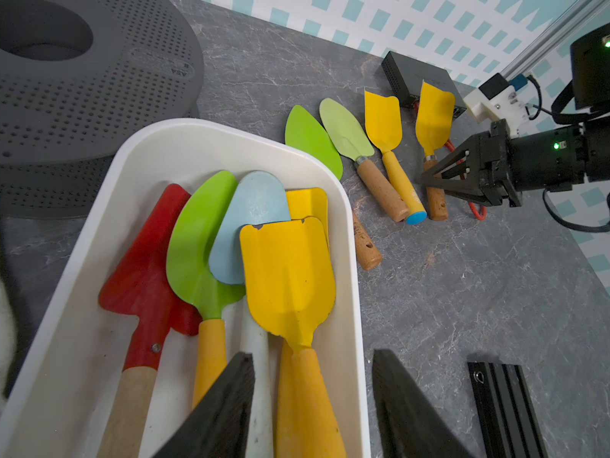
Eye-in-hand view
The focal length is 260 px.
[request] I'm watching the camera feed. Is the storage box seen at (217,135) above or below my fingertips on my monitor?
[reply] above
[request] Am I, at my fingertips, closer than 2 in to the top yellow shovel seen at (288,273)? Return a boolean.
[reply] false
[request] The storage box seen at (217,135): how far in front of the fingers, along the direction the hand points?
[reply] 13.2 cm
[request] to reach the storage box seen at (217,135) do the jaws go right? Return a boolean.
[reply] false
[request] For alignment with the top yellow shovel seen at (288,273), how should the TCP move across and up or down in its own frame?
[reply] 1.6 cm to the left, 3.3 cm down
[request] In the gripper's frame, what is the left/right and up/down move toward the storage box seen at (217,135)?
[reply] 6.8 cm to the left, 5.6 cm up
